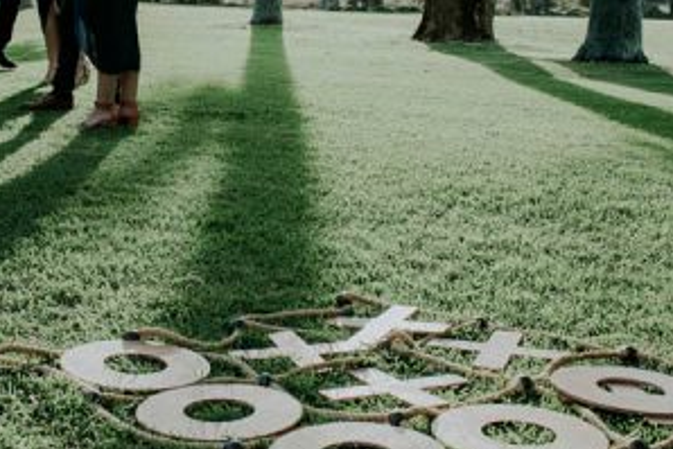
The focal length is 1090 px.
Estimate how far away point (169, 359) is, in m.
2.863
